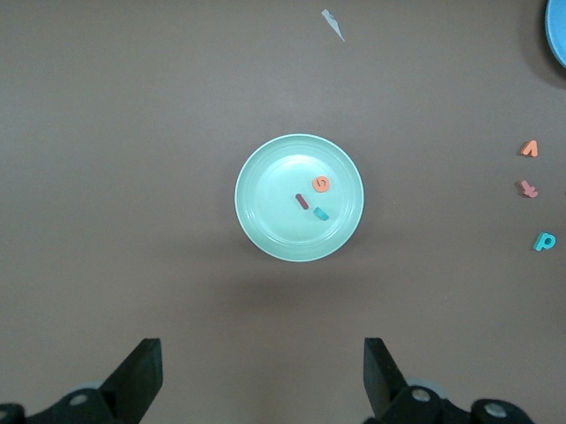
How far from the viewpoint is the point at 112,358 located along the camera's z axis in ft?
1.960

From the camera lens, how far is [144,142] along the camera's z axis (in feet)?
1.770

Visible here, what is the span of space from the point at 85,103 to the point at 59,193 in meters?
0.152

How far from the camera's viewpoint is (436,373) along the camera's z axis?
0.594 meters

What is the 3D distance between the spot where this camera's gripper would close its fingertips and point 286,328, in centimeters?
44.0

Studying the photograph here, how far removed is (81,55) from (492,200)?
68.3 cm

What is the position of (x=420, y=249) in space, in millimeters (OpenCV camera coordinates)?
(221, 55, 561)

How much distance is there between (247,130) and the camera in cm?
53.5

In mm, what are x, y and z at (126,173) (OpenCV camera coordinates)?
(-256, -68, 547)

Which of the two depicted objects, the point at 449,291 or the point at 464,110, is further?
the point at 449,291

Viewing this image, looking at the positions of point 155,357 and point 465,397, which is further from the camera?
point 465,397

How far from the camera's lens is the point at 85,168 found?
0.547 meters

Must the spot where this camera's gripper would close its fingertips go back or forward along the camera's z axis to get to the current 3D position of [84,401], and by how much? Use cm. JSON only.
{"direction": "back", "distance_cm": 6.3}

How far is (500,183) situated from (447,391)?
0.372 metres

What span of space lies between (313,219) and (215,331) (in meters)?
0.257

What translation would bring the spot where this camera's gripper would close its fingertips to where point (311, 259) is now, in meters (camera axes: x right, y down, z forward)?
(0.051, 0.006, 0.375)

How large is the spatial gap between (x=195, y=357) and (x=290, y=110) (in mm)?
447

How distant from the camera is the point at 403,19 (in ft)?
1.666

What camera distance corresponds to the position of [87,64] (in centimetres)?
52.3

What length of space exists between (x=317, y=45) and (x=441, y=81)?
19.9 centimetres

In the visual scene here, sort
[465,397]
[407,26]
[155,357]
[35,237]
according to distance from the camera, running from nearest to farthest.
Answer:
[155,357], [407,26], [35,237], [465,397]

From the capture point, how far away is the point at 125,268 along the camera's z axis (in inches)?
22.51

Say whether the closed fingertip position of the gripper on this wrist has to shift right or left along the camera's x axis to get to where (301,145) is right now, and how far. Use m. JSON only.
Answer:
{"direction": "right", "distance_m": 0.034}

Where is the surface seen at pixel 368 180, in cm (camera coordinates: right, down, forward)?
(13.1, -5.6, 54.5)

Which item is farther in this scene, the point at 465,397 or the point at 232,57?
the point at 465,397

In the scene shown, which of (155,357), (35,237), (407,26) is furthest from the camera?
(35,237)

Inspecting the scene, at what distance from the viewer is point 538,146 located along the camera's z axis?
534 millimetres
